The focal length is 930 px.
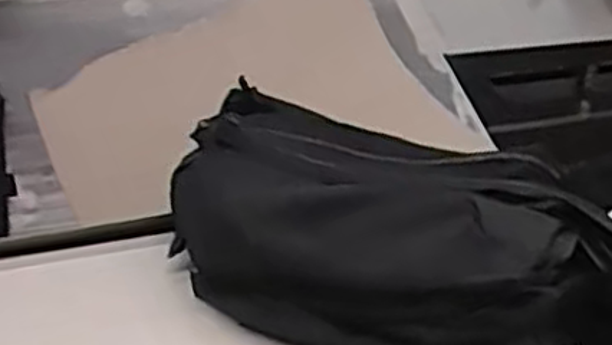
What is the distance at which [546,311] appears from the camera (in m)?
0.522

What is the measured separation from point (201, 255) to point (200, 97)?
1.034 ft

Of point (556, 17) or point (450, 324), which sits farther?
point (556, 17)

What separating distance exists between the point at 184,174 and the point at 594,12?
0.753 meters

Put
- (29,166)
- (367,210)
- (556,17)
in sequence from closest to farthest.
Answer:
(367,210) < (29,166) < (556,17)

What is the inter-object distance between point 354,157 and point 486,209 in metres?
0.115

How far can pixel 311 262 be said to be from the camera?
0.548m

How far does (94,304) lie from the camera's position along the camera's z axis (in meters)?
0.567

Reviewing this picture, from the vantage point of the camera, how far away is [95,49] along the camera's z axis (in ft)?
2.981

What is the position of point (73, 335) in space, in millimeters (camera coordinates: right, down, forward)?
(-138, 97, 552)

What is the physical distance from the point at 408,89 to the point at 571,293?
0.405 m

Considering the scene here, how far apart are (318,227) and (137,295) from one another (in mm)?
121

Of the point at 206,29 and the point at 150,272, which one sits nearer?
the point at 150,272

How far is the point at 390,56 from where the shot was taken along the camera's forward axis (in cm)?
95.2

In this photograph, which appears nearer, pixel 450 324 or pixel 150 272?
pixel 450 324

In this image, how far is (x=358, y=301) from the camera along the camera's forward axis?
1.740 ft

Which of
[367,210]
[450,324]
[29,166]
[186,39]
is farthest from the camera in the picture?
[186,39]

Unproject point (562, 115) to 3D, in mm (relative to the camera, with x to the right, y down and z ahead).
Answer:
(624, -138, 2261)

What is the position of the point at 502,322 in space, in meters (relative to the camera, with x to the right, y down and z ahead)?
(0.107, 0.082, 0.504)

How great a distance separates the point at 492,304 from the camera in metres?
0.502

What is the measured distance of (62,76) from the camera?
89.9cm

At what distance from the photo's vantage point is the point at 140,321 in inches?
21.95

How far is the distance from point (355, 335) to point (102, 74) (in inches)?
17.22
